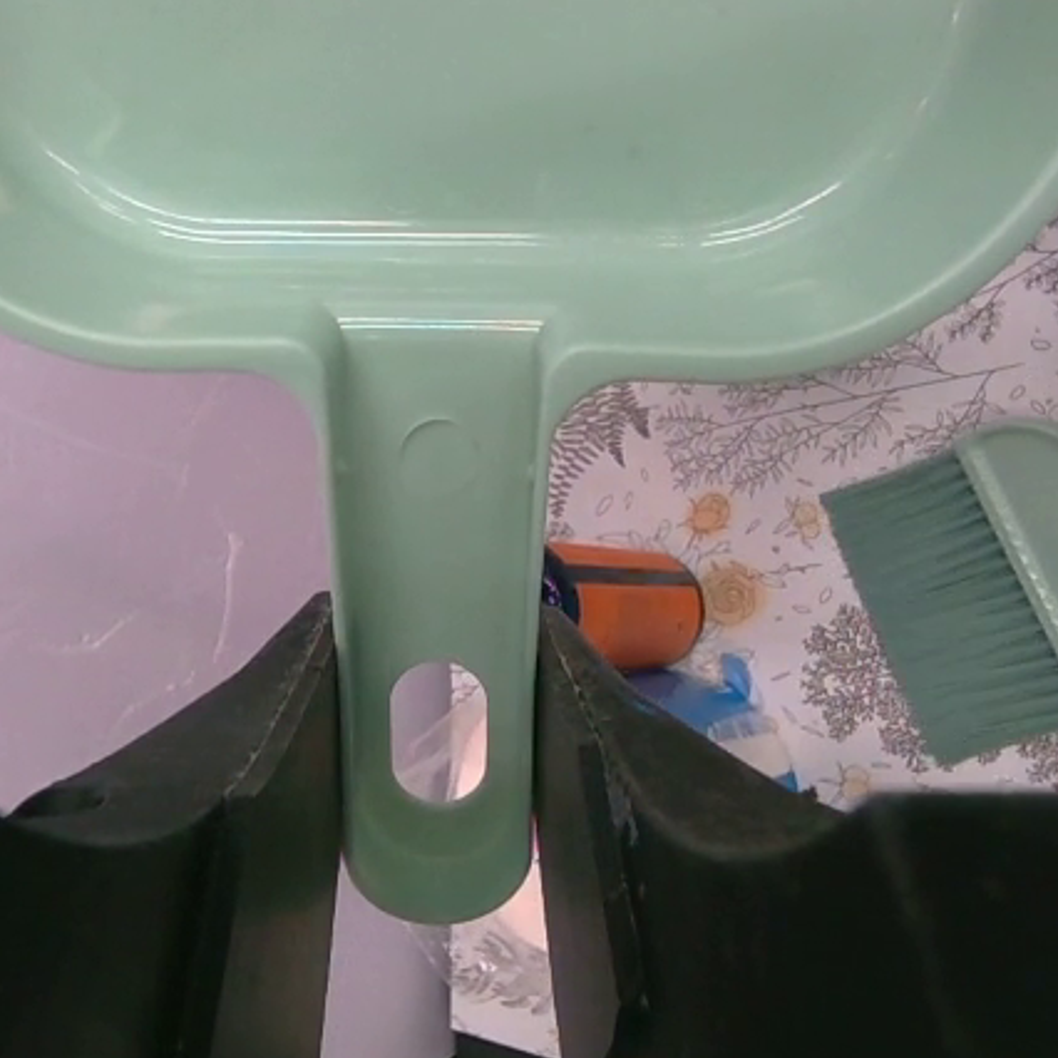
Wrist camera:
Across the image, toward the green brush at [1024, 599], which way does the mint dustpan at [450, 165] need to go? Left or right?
right
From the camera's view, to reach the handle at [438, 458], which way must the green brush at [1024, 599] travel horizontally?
left
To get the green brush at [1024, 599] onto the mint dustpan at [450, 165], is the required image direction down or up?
up
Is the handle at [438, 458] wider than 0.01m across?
yes
